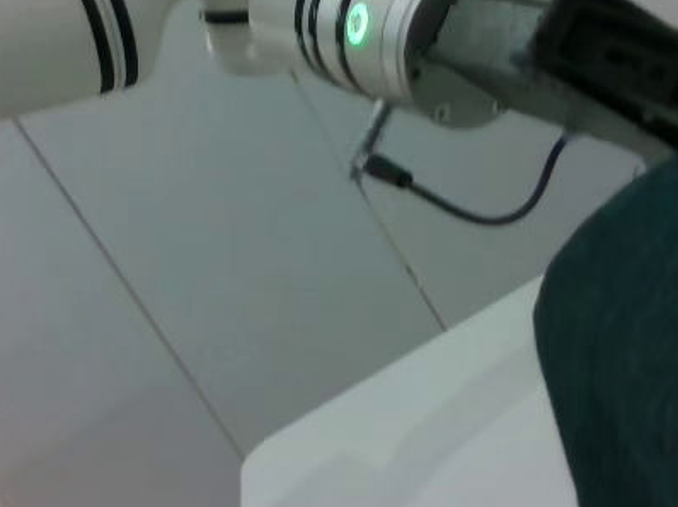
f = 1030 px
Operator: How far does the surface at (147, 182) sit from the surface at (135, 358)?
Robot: 0.28 m
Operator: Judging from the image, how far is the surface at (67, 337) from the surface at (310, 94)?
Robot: 0.53 m
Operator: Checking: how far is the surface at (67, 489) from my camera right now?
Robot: 1.66 m
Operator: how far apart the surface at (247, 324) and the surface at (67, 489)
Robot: 0.40 m
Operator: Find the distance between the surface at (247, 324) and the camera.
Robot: 1.60 m
